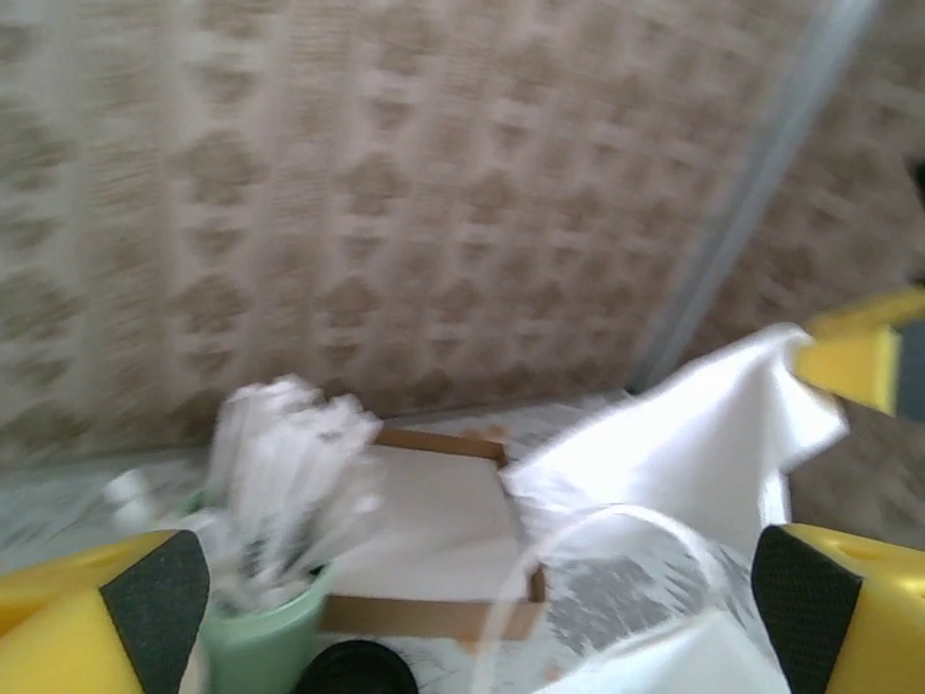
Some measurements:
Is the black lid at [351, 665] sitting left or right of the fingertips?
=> left
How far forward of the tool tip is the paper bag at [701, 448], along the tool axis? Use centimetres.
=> 15.7 centimetres
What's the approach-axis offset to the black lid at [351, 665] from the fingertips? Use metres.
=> 0.211 metres
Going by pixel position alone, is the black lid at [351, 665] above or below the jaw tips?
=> below
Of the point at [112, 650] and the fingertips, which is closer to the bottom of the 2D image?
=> the point at [112, 650]
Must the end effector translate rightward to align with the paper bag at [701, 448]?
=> yes
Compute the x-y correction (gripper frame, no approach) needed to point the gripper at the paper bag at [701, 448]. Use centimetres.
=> 11.2 centimetres right and 9.3 centimetres down
